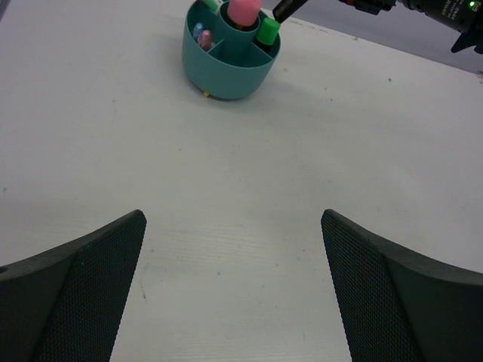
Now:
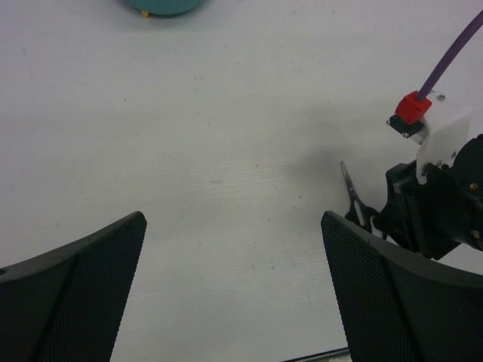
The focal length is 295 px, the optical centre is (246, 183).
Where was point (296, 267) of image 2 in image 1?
[295, 310]
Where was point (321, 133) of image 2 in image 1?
[324, 204]
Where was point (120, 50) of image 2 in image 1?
[182, 115]
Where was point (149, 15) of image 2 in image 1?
[209, 96]
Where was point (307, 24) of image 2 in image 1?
[319, 124]
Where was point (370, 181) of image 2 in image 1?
hidden
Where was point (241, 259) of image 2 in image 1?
[251, 295]
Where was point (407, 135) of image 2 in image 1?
moved
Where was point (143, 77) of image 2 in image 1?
[195, 136]
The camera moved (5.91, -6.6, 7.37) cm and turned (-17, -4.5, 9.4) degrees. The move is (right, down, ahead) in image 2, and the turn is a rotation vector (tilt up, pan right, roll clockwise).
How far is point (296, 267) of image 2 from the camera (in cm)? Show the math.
Match in image 1: (295, 310)
Lens distortion: small
Corrected for the turn = (295, 310) rotated by (17, 4.5, -9.4) degrees = (327, 206)
Shift in y = 206 - 267 = -61 px
Pixels from centre = 206 - 183 = 23 px
Depth = (focal length × move down - pixels from centre × move ahead) / shift = (295 × (-6.6) - 23 × 7.37) / (-61) = (-1947 - 169.51) / (-61) = -2116.51 / (-61) = 34.7 cm
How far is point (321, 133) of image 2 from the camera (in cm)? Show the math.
Match in image 1: (324, 204)
Lens distortion: small
Corrected for the turn = (324, 204) rotated by (17, 4.5, -9.4) degrees = (347, 99)
Shift in y = 99 - 133 = -34 px
Pixels from centre = 99 - 183 = -84 px
Depth = (focal length × move down - pixels from centre × move ahead) / shift = (295 × (-6.6) - (-84) × 7.37) / (-34) = (-1947 - (-619.08)) / (-34) = -1327.92 / (-34) = 39.1 cm
